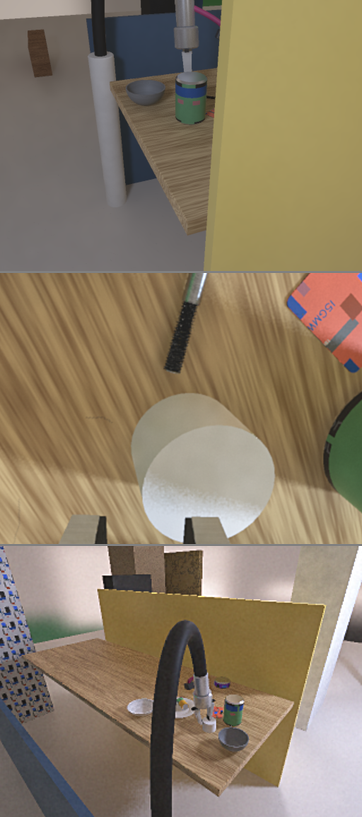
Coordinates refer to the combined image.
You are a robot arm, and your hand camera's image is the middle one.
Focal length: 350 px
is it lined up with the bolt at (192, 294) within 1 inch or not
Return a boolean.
False

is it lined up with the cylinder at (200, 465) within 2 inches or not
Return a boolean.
True

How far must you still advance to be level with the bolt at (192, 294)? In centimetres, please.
5.1

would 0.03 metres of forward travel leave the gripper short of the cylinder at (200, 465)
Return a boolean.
False

